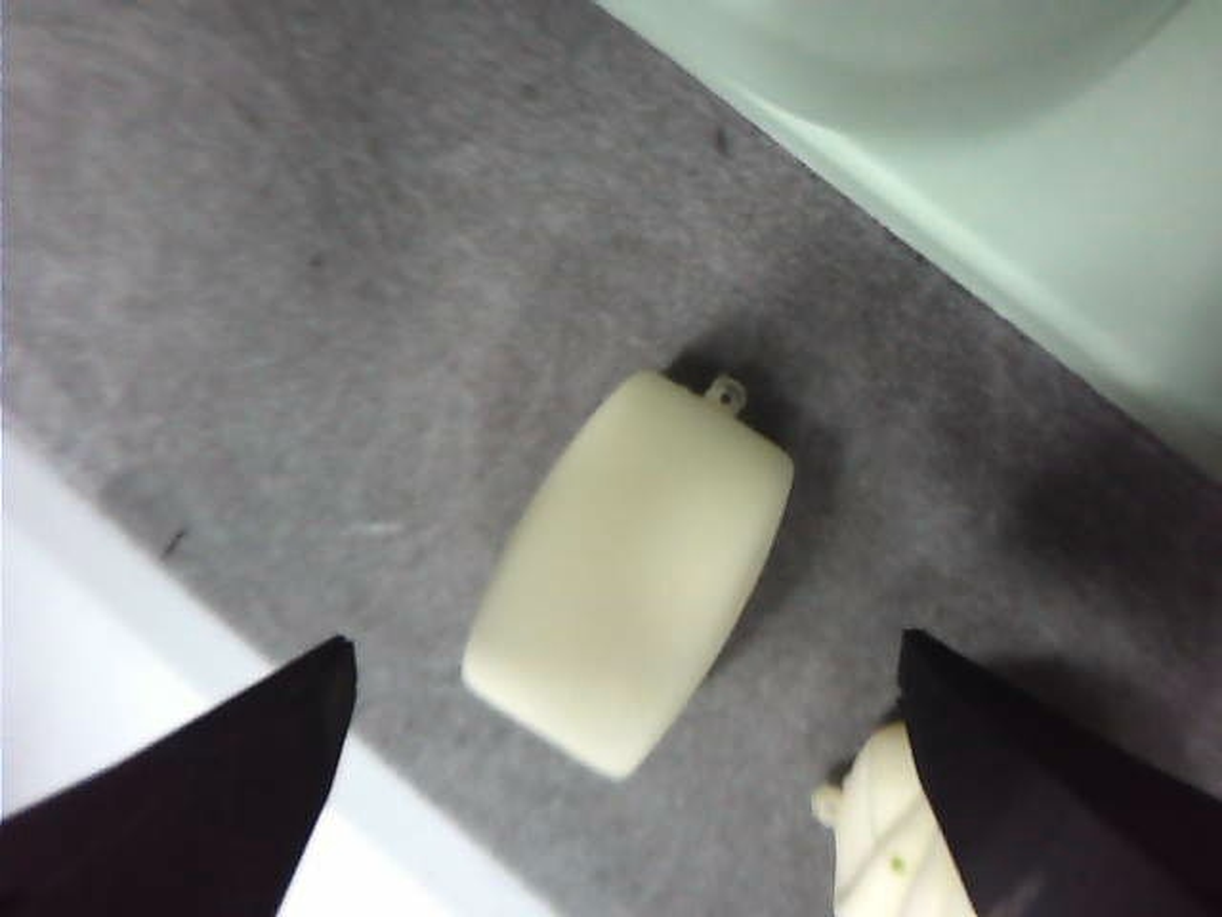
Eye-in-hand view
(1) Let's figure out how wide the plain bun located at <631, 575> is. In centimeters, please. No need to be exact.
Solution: 4cm
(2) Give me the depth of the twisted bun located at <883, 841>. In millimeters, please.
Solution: 142mm
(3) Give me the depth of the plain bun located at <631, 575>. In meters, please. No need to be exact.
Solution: 0.13m
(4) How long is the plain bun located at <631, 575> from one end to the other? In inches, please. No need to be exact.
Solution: 3in
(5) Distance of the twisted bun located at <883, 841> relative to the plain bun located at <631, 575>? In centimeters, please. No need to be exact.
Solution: 6cm
